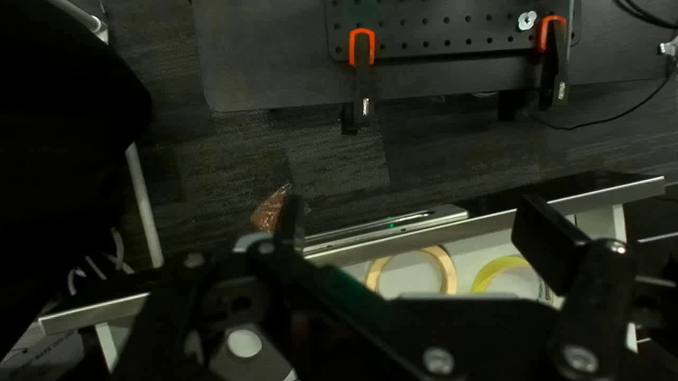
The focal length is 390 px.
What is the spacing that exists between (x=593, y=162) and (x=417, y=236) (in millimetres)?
1355

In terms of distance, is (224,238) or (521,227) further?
(224,238)

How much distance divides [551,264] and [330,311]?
0.300 ft

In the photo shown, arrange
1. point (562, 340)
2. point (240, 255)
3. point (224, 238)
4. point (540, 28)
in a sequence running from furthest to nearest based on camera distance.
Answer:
1. point (224, 238)
2. point (540, 28)
3. point (240, 255)
4. point (562, 340)

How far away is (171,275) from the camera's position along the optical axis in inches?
3.90

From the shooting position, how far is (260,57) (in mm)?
479

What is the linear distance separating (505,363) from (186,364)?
61mm

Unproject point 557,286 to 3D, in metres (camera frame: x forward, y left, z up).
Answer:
(0.130, -0.072, -0.032)

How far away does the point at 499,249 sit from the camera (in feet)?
1.417

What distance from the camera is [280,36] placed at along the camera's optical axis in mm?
478

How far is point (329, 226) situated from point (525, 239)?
127.6 centimetres

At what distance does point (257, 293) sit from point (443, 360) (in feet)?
0.208

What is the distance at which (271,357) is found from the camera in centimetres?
41.9

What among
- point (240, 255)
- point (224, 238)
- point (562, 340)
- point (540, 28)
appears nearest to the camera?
point (562, 340)

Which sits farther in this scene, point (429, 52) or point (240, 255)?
point (429, 52)

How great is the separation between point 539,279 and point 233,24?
0.467 meters

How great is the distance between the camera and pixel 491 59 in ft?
1.593

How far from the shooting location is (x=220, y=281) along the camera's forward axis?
0.354ft

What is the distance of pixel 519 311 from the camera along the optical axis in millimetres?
91

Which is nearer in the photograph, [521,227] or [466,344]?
[466,344]

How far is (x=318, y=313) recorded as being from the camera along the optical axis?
89 mm

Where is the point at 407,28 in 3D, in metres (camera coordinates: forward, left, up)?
(0.467, -0.080, 0.197)

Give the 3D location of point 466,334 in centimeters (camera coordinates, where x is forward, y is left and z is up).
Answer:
(8.3, -2.7, -3.0)
